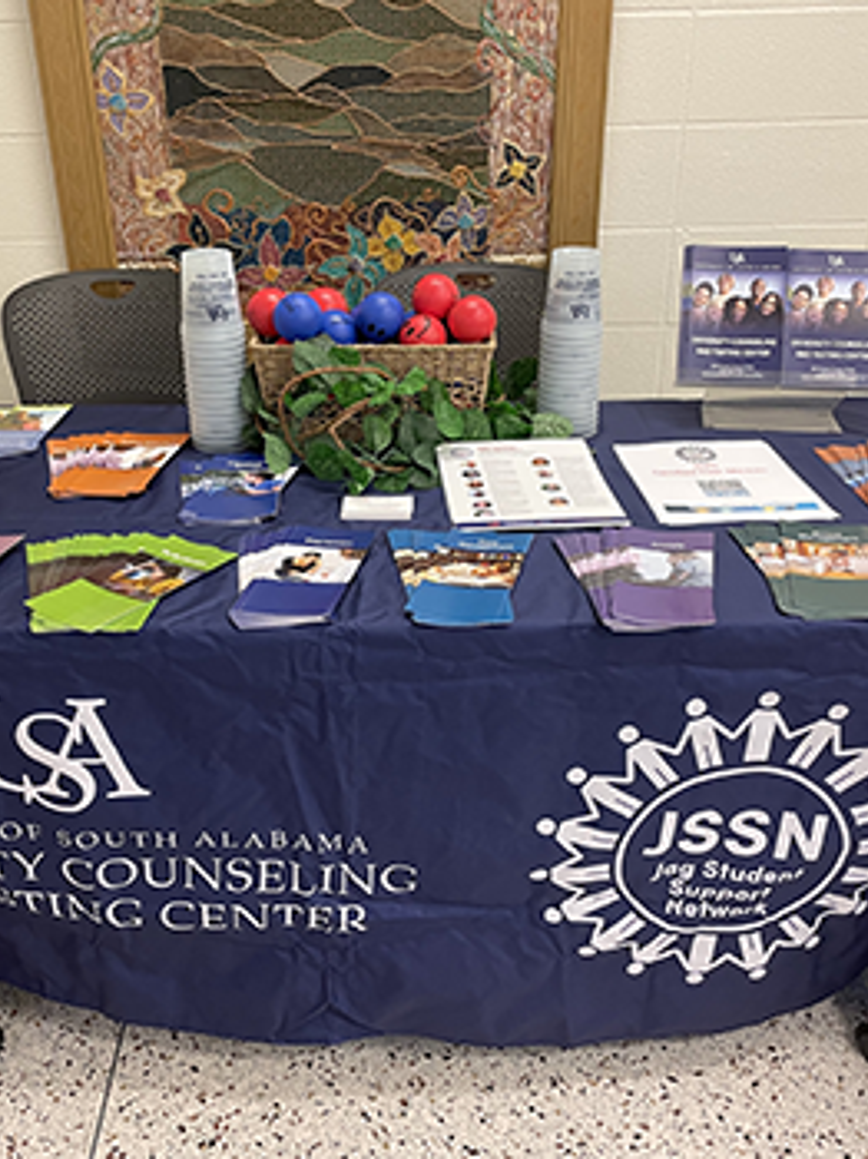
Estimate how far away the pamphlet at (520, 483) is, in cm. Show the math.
Edge pixels: (440, 487), (608, 482)
Real span: about 21.7 cm
Apparent span = sqrt((608 - 440)^2 + (487 - 482)^2) = 168 px
Focal length: about 990 px
Distance = focal length * real span / apparent span = 990 * 21.7 / 168 = 127.9 cm
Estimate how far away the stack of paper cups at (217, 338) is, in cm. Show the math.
Edge pixels: (212, 247), (216, 454)
Real span: about 29.1 cm
Apparent span = sqrt((216 - 212)^2 + (454 - 247)^2) = 207 px
Distance = focal length * real span / apparent span = 990 * 29.1 / 207 = 139.2 cm
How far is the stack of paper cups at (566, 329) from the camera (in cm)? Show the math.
Edge pixels: (581, 246), (573, 435)
Real span: about 27.5 cm
Apparent span = sqrt((581 - 573)^2 + (435 - 246)^2) = 189 px
Distance = focal length * real span / apparent span = 990 * 27.5 / 189 = 144.0 cm
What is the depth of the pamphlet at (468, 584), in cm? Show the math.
Edge pixels: (387, 540), (532, 540)
Real span: about 15.6 cm
Apparent span = 532 - 387 = 145 px
Distance = focal length * real span / apparent span = 990 * 15.6 / 145 = 106.5 cm
